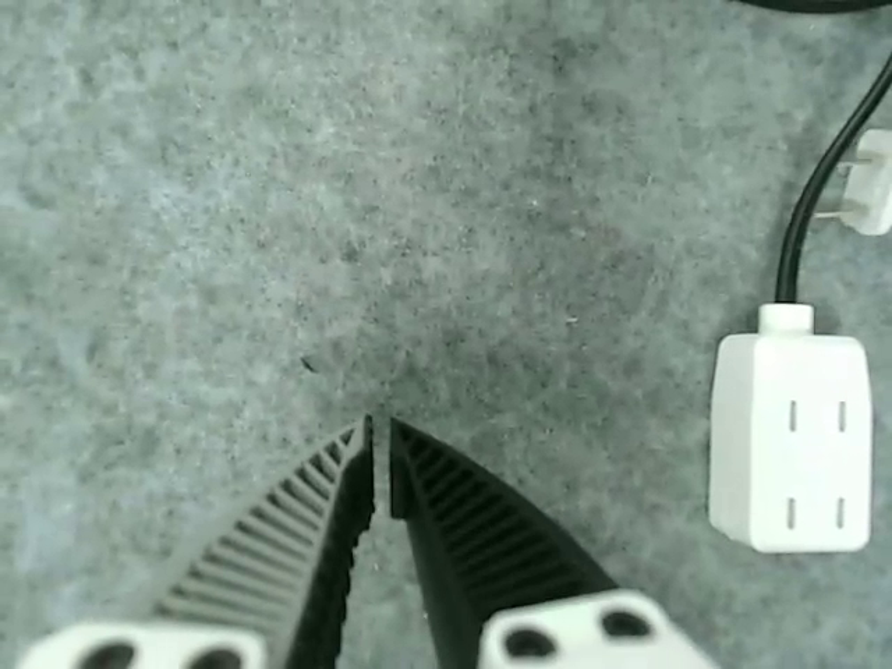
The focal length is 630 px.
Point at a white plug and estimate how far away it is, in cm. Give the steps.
Position in the image: (790, 446)
Edges: (788, 553), (794, 305)
Apparent size = sqrt((794 - 788)**2 + (553 - 305)**2) = 248 px
Actual size ~ 5.7 cm
Depth = focal length * actual size / apparent size = 630 * 5.7 / 248 = 14.5 cm
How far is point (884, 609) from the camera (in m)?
0.166
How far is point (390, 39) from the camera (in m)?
0.148
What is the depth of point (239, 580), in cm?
8.3
